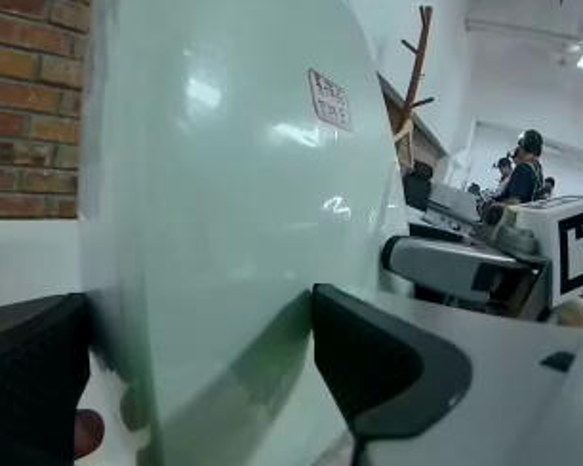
> The surface at (277, 65) is how far from the camera in metres?
The depth is 0.105 metres.
> camera to the surface at (220, 354) distance pls
Give it in metres.
It's about 0.088 metres away.
> ok so the surface at (141, 278) and the surface at (462, 122), which one is further away from the camera in this shot
The surface at (462, 122), it's more distant.
> How much distance separates the camera from the surface at (208, 284) in metres?
0.084 metres, roughly.
> I need to know if the surface at (187, 202) is closer than 0.16 metres to the camera.
Yes.
> distance from camera to the surface at (126, 212) in metres?
It's roughly 0.064 metres from the lens.
> distance from the surface at (141, 278) to the surface at (277, 65) in metres?
About 0.094 metres.
